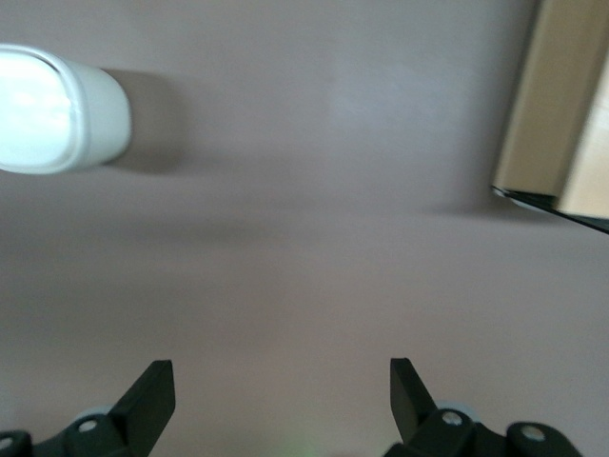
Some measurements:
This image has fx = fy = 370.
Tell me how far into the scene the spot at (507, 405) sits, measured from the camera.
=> 65.3 centimetres
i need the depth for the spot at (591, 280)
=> 58.3 centimetres
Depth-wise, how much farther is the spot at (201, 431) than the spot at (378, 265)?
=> 9.4 centimetres
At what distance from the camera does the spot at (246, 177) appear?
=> 53.2 centimetres
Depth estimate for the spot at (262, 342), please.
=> 61.3 centimetres
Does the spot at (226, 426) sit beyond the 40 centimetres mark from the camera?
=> yes
